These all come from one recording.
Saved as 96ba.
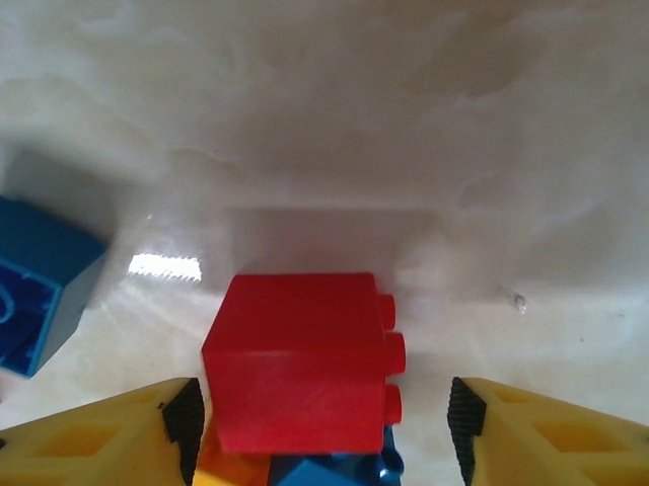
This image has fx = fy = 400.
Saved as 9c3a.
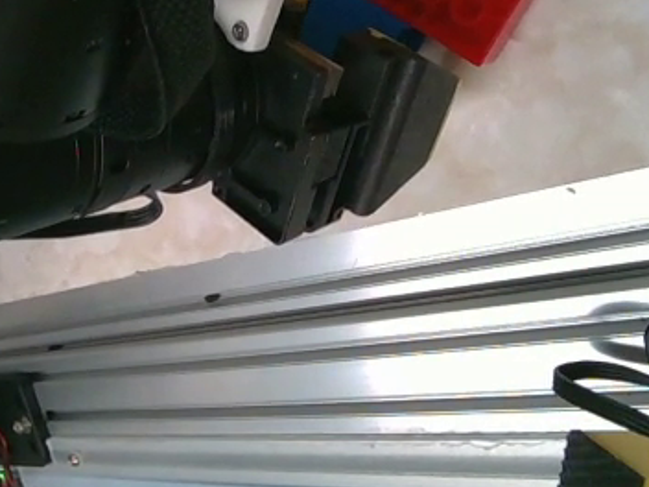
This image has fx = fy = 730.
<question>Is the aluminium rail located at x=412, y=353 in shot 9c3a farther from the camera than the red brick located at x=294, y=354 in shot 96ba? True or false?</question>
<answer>True.</answer>
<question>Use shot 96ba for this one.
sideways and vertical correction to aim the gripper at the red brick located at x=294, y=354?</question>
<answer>Left 0.7 centimetres and up 1.7 centimetres.</answer>
